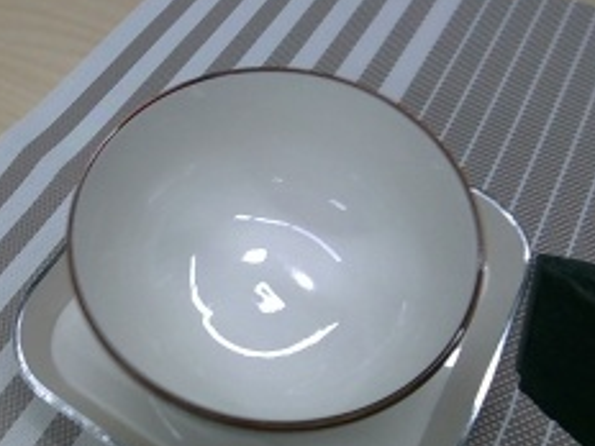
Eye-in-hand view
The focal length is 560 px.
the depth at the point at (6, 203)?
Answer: 22.8 cm
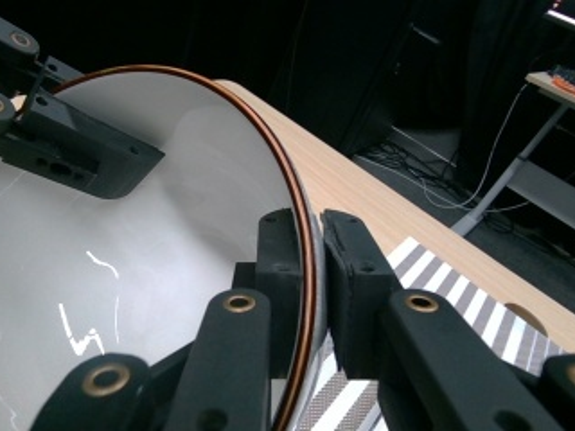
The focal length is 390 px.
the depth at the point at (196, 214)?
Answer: 13.4 cm
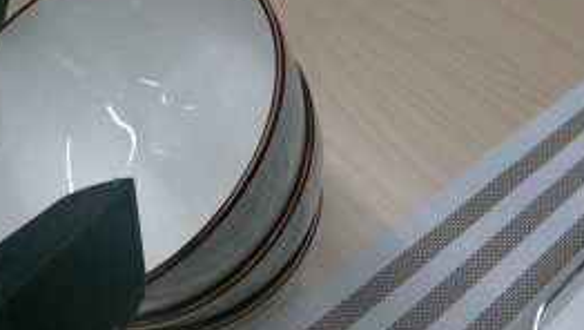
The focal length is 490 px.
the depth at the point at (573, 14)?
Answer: 34.8 cm
